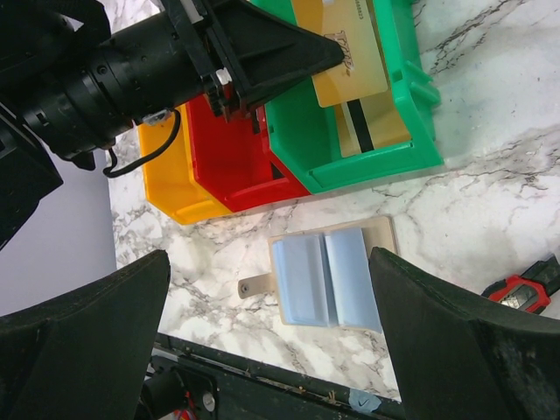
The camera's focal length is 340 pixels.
Which way should I jog the tool to line it up with the pale credit card at (343, 21), left or right? Format: JSON -> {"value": "right"}
How far in front of the end effector tip, along its axis, is the pale credit card at (343, 21) (cm)? Format: JSON -> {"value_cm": 17.8}
